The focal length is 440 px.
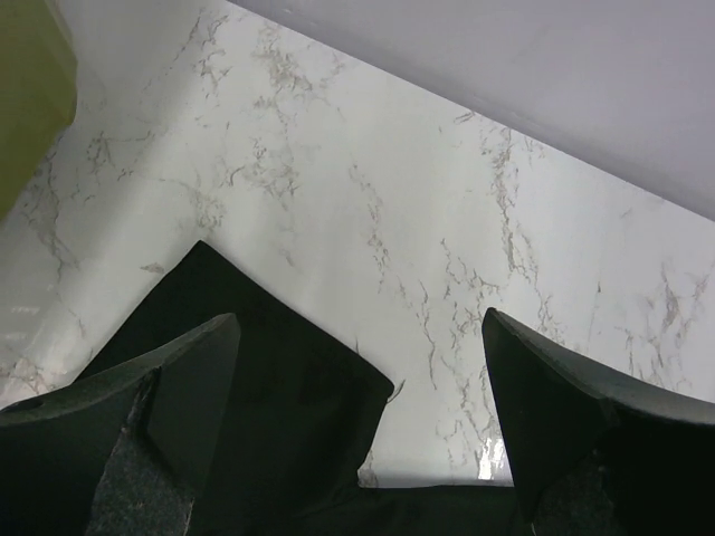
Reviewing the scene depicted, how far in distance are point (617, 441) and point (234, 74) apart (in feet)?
0.90

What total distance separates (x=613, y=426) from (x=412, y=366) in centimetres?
21.0

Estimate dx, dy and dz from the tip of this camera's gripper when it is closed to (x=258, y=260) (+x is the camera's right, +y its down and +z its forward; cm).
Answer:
(-6.1, -2.4, 11.1)

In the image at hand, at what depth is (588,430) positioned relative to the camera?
8.1 cm

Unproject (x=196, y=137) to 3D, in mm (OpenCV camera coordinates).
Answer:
(-99, -78, 257)

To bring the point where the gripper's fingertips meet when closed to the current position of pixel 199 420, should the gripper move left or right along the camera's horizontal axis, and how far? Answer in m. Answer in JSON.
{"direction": "left", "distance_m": 0.041}

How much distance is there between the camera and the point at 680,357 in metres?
0.34

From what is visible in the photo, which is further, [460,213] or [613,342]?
[613,342]

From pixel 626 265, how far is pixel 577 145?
99mm

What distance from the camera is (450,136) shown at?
0.994 ft

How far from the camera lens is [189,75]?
10.22 inches

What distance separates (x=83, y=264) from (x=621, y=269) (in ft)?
1.19

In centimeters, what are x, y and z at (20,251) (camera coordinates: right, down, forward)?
(-18.0, -0.9, 22.7)

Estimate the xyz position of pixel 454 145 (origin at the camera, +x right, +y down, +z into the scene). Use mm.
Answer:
(62, -86, 303)

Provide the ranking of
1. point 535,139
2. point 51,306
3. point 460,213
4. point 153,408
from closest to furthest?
point 153,408, point 51,306, point 460,213, point 535,139

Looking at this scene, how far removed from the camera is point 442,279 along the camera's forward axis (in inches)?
11.45

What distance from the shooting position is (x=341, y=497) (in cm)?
25.4

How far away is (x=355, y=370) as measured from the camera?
0.865 ft

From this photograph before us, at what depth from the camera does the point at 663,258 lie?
0.34 meters

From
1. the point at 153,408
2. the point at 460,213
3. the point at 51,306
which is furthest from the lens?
the point at 460,213

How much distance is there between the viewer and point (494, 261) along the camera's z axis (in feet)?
0.99

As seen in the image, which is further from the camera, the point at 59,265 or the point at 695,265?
the point at 695,265

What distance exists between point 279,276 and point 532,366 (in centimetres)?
18.1

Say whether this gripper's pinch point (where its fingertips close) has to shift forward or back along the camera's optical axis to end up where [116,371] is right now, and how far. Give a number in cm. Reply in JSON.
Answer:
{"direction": "back", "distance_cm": 5.5}

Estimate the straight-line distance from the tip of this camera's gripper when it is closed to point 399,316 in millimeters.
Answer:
133

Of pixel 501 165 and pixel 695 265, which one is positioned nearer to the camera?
pixel 501 165

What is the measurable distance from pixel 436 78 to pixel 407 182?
7.6 centimetres
